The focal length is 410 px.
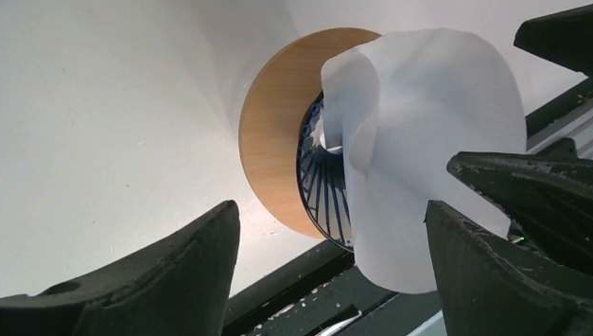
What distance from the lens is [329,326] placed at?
0.425 metres

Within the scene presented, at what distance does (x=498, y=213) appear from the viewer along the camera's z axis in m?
0.168

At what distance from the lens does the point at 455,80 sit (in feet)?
0.507

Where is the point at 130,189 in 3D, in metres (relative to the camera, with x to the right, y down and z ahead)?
(-0.131, 0.017, 0.340)

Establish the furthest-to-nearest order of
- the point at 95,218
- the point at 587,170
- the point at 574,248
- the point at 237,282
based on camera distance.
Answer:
the point at 237,282 > the point at 95,218 > the point at 574,248 > the point at 587,170

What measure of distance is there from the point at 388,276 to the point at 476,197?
51 mm

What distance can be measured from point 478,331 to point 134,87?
0.301 m

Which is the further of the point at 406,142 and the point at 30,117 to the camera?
the point at 30,117

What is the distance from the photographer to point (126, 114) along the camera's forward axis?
325mm

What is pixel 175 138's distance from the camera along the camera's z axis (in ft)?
1.117

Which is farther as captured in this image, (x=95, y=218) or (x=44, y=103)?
(x=95, y=218)

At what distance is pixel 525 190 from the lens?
0.136 m

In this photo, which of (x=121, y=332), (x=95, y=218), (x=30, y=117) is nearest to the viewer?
(x=121, y=332)

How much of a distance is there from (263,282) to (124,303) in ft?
1.095

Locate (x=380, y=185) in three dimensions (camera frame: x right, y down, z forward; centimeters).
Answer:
(3.3, 0.7, 15.7)

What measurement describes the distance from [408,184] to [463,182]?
0.022 m

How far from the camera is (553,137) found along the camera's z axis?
462 millimetres

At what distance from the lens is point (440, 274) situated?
12.7 cm

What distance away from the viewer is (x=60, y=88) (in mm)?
309

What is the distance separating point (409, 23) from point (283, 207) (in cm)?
25.1

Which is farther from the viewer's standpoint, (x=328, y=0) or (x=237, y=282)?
(x=237, y=282)

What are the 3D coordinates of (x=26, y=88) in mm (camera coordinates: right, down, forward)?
(-189, -56, 303)
